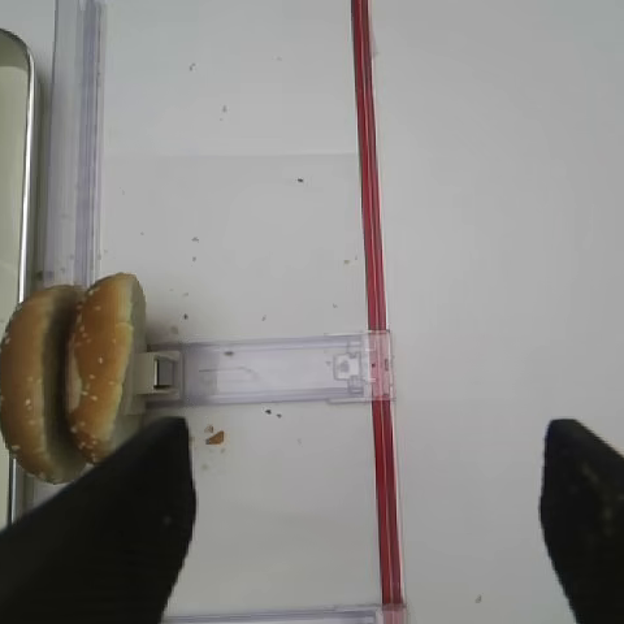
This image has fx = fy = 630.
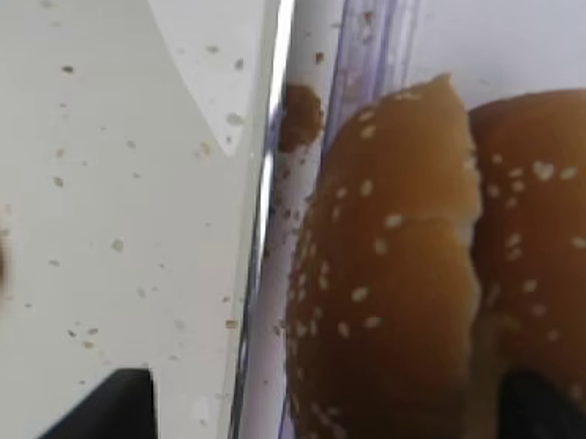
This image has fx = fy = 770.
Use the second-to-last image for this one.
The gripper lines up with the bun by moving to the left.
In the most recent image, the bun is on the right.
